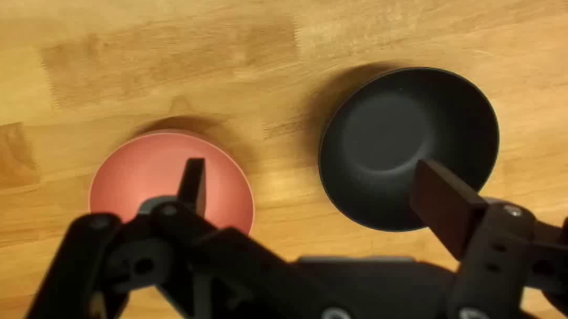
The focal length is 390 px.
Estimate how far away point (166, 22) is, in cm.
40.2
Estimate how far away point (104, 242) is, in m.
0.099
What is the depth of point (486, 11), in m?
0.395
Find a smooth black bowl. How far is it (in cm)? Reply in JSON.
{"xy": [399, 139], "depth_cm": 43.2}
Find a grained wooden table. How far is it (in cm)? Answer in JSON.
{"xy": [214, 46], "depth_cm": 40.9}
